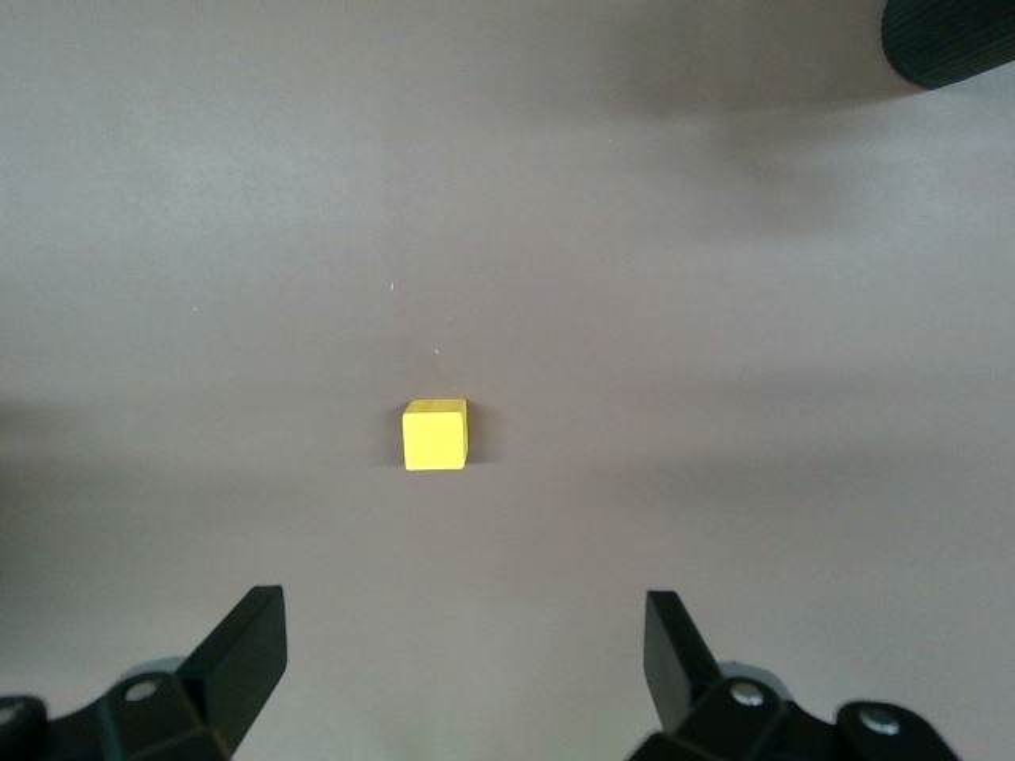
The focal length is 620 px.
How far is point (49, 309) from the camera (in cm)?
53.5
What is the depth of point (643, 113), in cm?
49.8
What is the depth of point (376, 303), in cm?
53.2
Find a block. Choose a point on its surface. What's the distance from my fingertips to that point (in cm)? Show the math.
Where the fingertips would meet: pixel (471, 606), depth ≈ 16.4 cm
Block: pixel (436, 436), depth ≈ 50.5 cm
Forward = object depth - fingertip depth = 50.5 - 16.4 = 34.1 cm
Right of the fingertips ≈ -5.0 cm
Down from the fingertips ≈ -1.6 cm
Straight-line distance = sqrt(forward^2 + right^2 + down^2) = sqrt(34.1^2 + (-5.0)^2 + (-1.6)^2) = 34.5 cm
